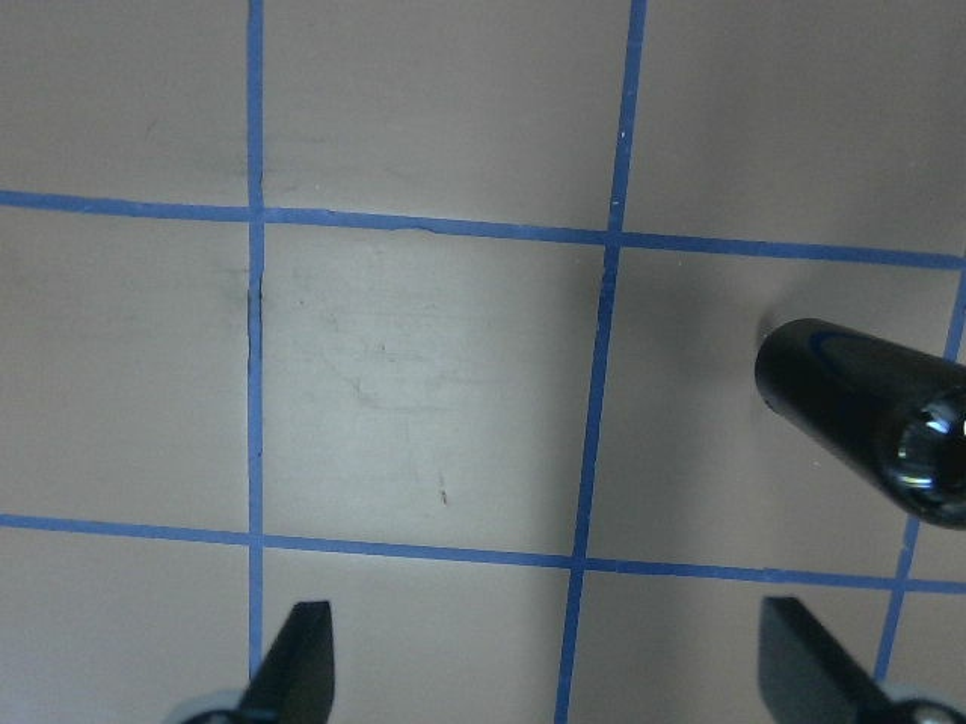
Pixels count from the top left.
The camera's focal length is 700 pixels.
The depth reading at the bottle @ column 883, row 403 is 31.4 cm.
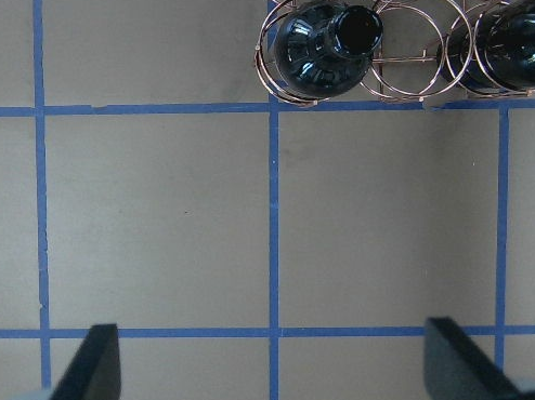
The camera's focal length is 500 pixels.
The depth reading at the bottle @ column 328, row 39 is 27.9 cm.
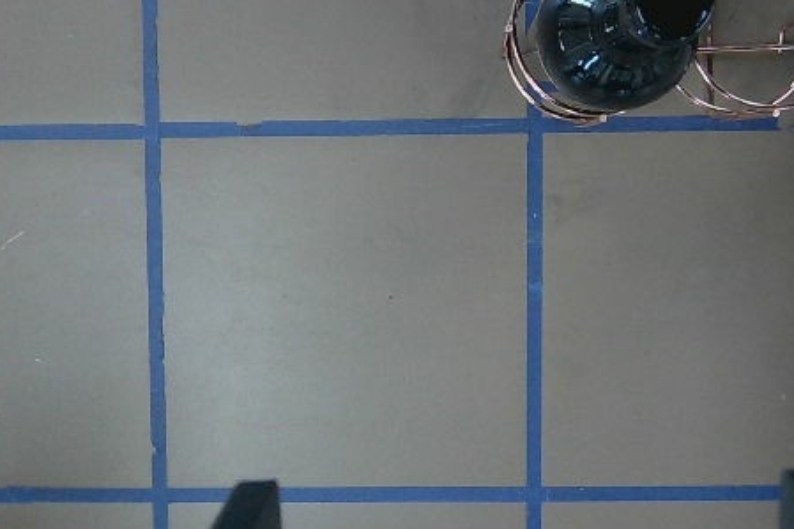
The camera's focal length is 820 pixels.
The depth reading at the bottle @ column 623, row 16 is 28.3 cm.
